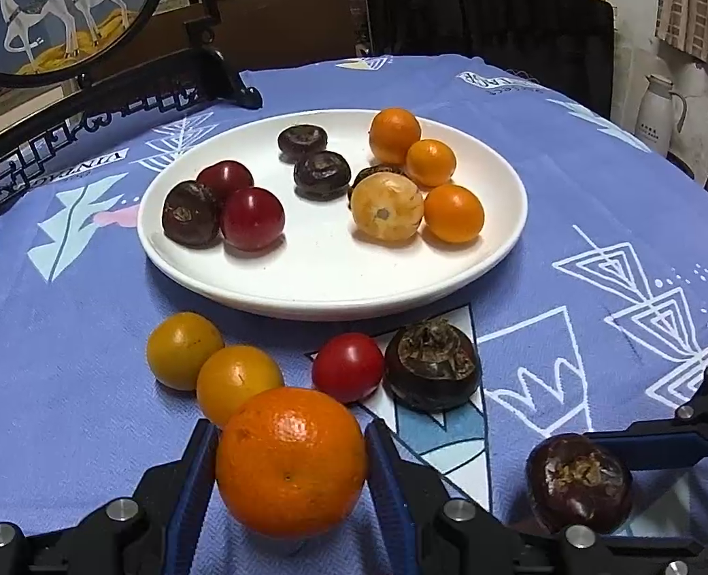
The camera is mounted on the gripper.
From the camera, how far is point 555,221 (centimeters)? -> 28.5
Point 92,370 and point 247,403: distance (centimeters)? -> 14.0
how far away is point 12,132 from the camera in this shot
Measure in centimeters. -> 33.4
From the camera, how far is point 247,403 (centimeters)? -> 11.1
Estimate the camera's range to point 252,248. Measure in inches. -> 9.4
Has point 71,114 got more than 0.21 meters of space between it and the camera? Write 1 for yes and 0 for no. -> 1
